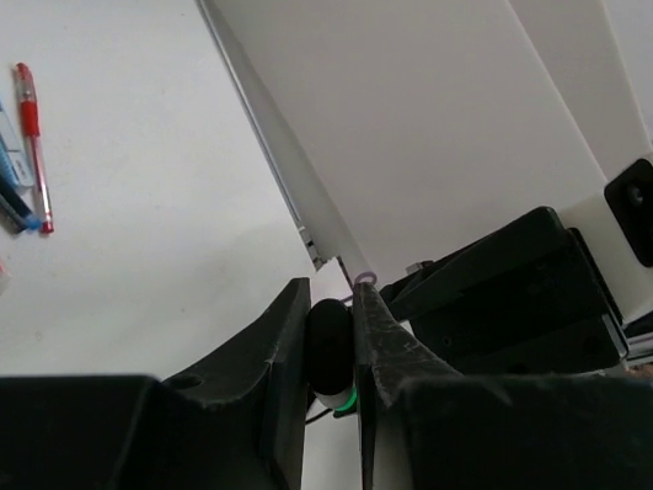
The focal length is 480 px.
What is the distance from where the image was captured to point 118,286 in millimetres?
431

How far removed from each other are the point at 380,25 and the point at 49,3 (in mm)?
465

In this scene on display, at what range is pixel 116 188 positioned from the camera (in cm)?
46.5

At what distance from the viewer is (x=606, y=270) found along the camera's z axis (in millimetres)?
207

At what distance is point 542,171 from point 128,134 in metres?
0.613

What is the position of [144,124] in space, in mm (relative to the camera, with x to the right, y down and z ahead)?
(-198, -131, 531)

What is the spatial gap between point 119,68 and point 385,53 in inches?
16.17

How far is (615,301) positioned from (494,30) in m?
0.640

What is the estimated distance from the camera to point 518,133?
0.754m

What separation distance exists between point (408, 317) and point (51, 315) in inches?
11.29

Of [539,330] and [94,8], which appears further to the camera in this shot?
[94,8]

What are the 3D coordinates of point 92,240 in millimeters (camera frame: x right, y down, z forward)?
(-201, -4, 424)

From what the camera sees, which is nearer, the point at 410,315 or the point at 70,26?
the point at 410,315

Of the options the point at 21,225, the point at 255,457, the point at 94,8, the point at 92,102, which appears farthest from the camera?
the point at 94,8

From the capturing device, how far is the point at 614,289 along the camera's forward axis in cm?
20.6

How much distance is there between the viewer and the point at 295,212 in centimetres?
81.7

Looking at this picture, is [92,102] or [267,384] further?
[92,102]

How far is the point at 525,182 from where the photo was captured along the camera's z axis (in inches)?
30.31

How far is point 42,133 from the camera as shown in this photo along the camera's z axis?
41.3cm

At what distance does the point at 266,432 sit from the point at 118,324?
388 mm

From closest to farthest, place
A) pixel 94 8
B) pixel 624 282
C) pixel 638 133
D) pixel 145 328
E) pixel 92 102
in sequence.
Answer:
pixel 624 282 → pixel 145 328 → pixel 92 102 → pixel 94 8 → pixel 638 133

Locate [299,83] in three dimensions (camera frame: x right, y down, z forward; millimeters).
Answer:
(-45, -270, 802)

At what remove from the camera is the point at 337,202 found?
840 millimetres
